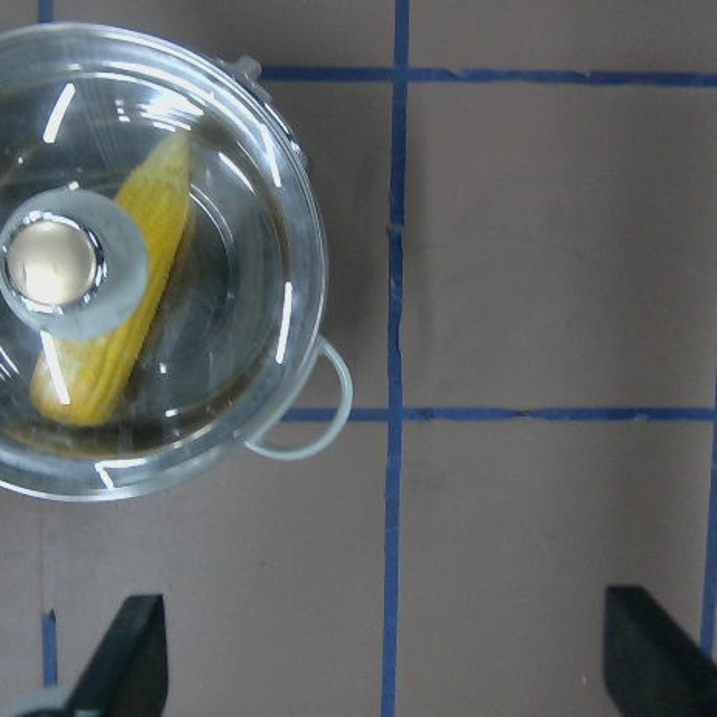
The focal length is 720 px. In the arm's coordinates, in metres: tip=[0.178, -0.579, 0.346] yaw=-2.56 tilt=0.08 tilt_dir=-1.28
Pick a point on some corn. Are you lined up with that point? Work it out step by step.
Corn: pixel (81, 380)
Spot straight below the gripper: (334, 420)
Offset right in the picture ≈ -0.148 m
Offset up in the picture ≈ 0.036 m
Picture right, in the arm's axes = (cos(yaw), sin(yaw)) = (cos(-2.56), sin(-2.56)) = (-0.836, -0.549)
Picture up, in the arm's axes = (-sin(yaw), cos(yaw)) = (0.549, -0.836)
Move = offset right * picture right + offset up * picture up = -0.148 * (-0.836, -0.549) + 0.036 * (0.549, -0.836) = (0.143, 0.051) m
Target = tip + move = (0.178, -0.579) + (0.143, 0.051) = (0.321, -0.528) m
Distance to move = sqrt(0.143^2 + 0.051^2) = 0.152 m
Lined up (within 0.02 m)? 0.152 >= 0.02, so no
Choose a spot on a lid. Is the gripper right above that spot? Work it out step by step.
Lid: pixel (84, 240)
Spot straight below the gripper: (334, 420)
Offset right in the picture ≈ -0.112 m
Offset up in the picture ≈ 0.102 m
Picture right, in the arm's axes = (cos(yaw), sin(yaw)) = (cos(-2.56), sin(-2.56)) = (-0.836, -0.549)
Picture up, in the arm's axes = (-sin(yaw), cos(yaw)) = (0.549, -0.836)
Move = offset right * picture right + offset up * picture up = -0.112 * (-0.836, -0.549) + 0.102 * (0.549, -0.836) = (0.150, -0.024) m
Target = tip + move = (0.178, -0.579) + (0.150, -0.024) = (0.328, -0.603) m
Distance to move = sqrt(0.150^2 + (-0.024)^2) = 0.152 m
Lined up (within 0.02 m)? 0.152 >= 0.02, so no
